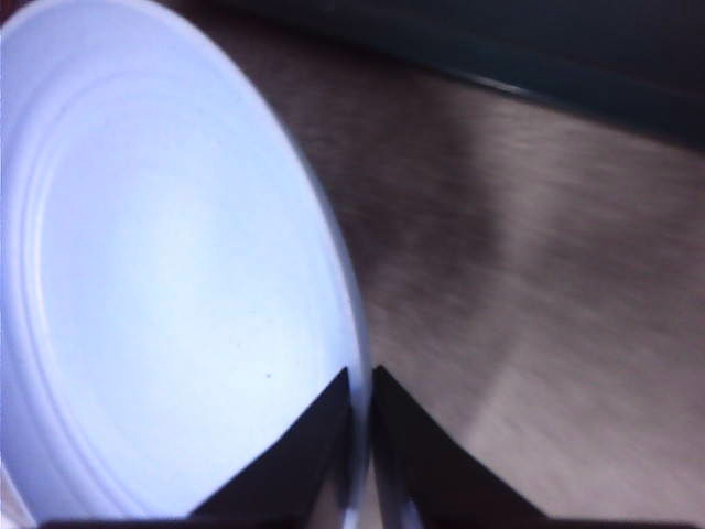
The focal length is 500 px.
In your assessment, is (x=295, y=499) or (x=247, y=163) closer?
(x=295, y=499)

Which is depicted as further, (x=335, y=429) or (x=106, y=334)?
(x=106, y=334)

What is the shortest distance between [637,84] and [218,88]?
0.356ft

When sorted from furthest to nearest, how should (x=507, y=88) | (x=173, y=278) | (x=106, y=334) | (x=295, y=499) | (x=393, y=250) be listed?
(x=106, y=334)
(x=173, y=278)
(x=393, y=250)
(x=507, y=88)
(x=295, y=499)

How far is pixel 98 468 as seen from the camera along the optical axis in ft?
0.662

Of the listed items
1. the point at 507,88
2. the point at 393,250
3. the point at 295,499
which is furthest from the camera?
the point at 393,250

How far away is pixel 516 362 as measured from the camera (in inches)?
5.54

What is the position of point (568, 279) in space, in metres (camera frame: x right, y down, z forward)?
(0.056, 0.004, 0.133)

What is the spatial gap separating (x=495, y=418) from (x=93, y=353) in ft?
0.525

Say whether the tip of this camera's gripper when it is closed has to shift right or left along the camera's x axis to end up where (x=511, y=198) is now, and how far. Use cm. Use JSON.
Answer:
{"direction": "right", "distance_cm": 4.0}

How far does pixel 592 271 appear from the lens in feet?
0.431

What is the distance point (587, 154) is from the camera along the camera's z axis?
0.423 ft

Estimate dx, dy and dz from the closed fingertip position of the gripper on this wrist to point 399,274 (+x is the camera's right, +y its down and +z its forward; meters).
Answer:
(0.011, -0.026, 0.028)

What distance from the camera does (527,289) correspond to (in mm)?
138

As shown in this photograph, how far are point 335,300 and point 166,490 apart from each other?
0.355 ft

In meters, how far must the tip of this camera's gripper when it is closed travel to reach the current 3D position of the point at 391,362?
0.033

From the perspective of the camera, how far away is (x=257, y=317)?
159mm

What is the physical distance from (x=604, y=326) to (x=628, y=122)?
52mm

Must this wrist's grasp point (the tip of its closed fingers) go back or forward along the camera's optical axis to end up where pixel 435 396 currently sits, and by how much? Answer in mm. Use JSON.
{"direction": "forward", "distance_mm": 28}

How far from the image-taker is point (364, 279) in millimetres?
156

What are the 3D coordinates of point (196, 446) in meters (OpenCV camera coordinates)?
(-0.058, 0.065, 0.177)

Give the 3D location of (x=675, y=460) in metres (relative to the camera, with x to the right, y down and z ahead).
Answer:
(0.081, 0.051, 0.128)

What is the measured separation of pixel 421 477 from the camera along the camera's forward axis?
0.073m

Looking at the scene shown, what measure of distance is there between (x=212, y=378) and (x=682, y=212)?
0.149 m

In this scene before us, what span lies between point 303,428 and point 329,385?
1.9 cm

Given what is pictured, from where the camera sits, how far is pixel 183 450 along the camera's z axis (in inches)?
7.11
